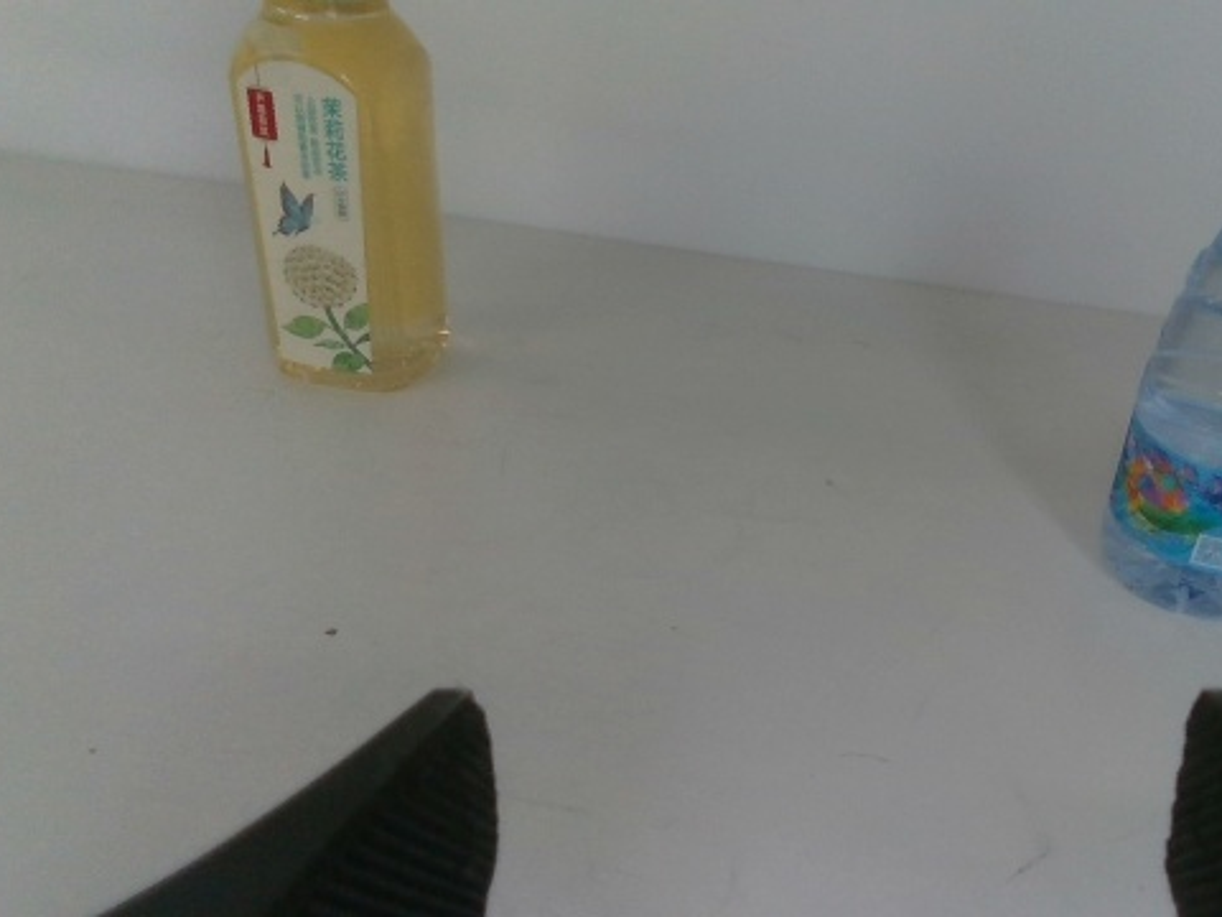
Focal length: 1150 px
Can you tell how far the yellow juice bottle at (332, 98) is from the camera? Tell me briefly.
Around 0.398 metres.
